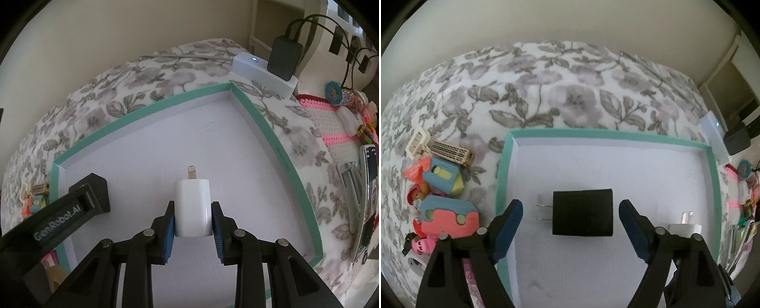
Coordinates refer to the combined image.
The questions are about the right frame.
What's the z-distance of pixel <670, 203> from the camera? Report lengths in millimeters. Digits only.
148
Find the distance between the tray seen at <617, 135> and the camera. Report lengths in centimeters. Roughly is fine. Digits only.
15
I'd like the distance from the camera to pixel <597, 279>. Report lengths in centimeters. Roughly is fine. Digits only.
12
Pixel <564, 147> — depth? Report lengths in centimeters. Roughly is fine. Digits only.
16
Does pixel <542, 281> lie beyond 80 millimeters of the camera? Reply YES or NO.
YES.
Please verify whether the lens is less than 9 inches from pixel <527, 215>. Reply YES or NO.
YES.
